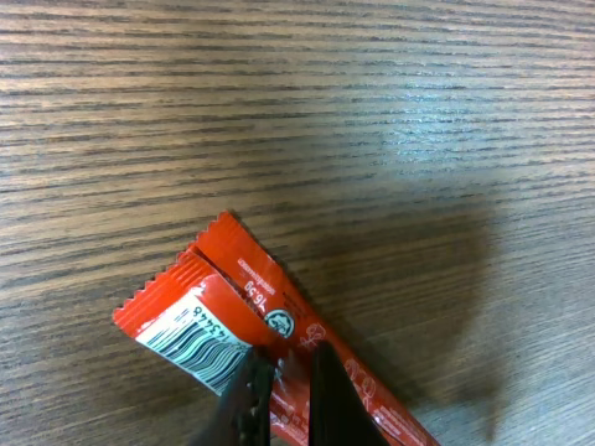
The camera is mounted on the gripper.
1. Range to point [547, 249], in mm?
143
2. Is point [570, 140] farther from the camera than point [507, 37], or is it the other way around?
point [570, 140]
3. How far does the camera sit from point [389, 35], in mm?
97
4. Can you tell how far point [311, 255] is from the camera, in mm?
102
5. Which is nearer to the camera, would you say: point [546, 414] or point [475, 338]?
point [475, 338]
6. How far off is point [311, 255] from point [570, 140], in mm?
100
